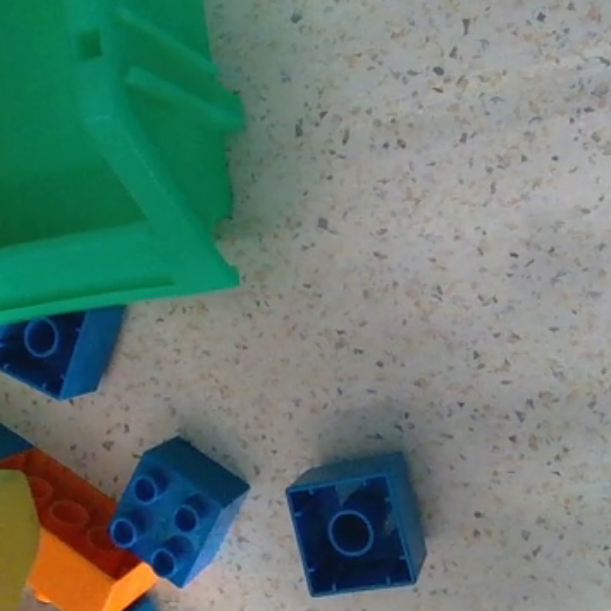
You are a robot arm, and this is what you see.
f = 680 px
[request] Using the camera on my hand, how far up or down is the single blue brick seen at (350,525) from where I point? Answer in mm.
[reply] 85 millimeters down
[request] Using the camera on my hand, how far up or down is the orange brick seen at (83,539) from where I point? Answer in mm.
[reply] 102 millimeters down
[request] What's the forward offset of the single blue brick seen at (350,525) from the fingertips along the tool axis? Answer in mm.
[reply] about 72 millimeters
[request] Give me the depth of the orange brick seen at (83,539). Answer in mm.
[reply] about 210 millimeters
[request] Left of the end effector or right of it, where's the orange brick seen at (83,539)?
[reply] left
